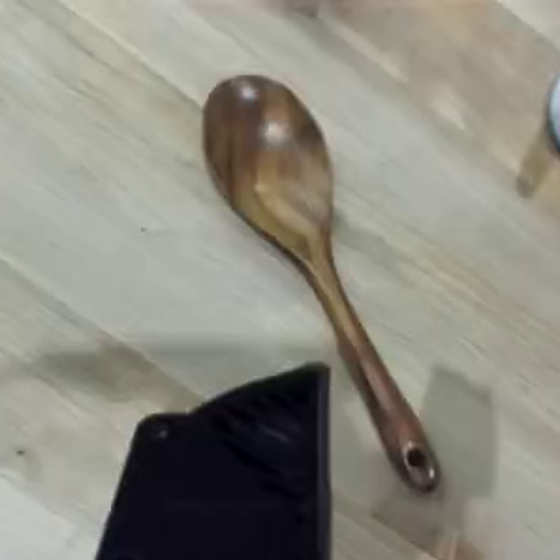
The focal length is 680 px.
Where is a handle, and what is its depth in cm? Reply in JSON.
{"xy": [397, 423], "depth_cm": 38.3}
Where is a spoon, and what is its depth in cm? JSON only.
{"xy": [264, 140], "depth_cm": 38.9}
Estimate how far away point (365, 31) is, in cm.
43.0
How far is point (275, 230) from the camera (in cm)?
38.3
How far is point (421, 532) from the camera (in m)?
0.40
